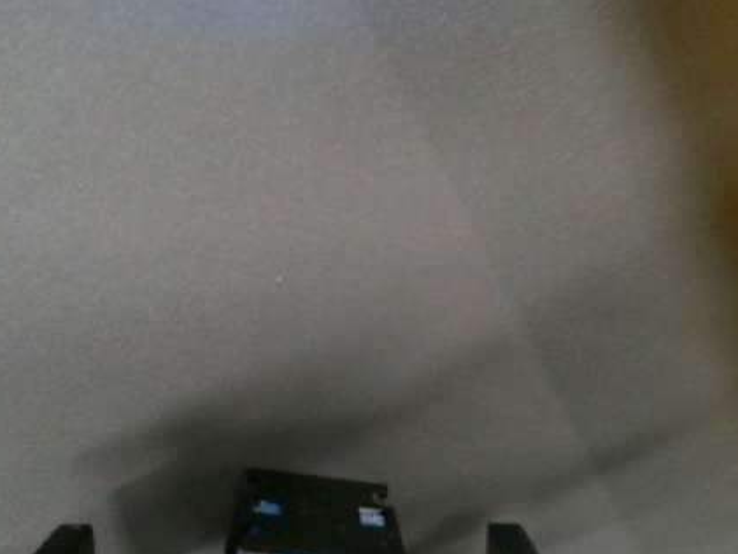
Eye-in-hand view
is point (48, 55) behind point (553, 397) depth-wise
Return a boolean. False
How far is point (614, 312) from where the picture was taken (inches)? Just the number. 6
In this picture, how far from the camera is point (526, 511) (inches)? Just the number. 6
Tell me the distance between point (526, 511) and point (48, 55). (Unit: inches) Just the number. 6
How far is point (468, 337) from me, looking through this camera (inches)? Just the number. 6
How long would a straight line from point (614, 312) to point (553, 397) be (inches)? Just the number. 1
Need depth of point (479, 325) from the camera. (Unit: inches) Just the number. 6
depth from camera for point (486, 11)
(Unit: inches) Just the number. 5
